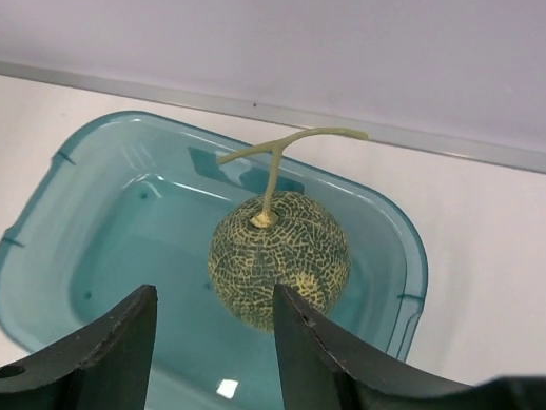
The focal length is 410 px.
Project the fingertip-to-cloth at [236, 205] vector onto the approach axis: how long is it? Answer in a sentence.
This photo doesn't show any cloth.
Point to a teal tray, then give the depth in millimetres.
[46, 253], 425 mm
